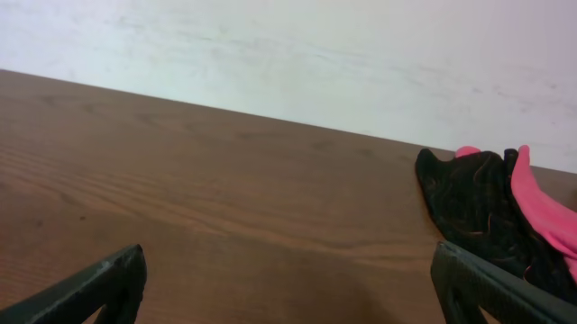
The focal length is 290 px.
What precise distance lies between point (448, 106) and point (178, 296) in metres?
0.56

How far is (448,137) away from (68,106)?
0.73 metres

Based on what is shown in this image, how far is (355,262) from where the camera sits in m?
0.32

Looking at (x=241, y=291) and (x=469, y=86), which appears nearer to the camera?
(x=241, y=291)

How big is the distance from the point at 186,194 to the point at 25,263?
16.2 centimetres

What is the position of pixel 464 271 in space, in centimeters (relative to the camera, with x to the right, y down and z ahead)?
(4.9, 3.0, 7.9)

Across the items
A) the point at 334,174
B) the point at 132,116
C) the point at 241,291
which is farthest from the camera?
the point at 132,116

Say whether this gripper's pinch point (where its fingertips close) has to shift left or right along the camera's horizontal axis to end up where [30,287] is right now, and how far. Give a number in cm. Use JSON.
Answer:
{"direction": "left", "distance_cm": 21.5}

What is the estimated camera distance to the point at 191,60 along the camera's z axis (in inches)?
22.52

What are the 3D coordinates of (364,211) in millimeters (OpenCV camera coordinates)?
(106, 69, 394)

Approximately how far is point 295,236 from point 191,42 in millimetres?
426

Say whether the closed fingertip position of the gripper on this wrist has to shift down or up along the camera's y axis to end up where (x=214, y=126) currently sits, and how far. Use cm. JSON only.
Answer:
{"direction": "up", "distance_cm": 9.9}

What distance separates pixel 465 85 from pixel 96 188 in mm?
621

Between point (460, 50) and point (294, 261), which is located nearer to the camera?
point (294, 261)

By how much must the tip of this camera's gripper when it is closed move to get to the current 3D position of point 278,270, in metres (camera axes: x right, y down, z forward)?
(-0.008, 0.076, 0.200)

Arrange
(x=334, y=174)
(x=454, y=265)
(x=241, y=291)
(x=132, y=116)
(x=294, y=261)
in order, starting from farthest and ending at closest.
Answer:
(x=132, y=116) → (x=334, y=174) → (x=294, y=261) → (x=241, y=291) → (x=454, y=265)

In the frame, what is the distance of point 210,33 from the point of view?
1.779ft

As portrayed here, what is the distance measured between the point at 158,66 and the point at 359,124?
423 mm

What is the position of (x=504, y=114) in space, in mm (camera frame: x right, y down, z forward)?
(420, -89, 556)

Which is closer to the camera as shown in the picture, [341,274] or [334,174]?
[341,274]

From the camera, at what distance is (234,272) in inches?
11.27

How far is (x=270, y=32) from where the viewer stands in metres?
0.53

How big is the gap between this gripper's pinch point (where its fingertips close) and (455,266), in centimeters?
5.0

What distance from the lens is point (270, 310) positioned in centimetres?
25.7

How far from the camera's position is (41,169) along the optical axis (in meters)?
0.37

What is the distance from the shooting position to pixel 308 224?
35.9cm

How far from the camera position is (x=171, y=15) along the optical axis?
1.763 ft
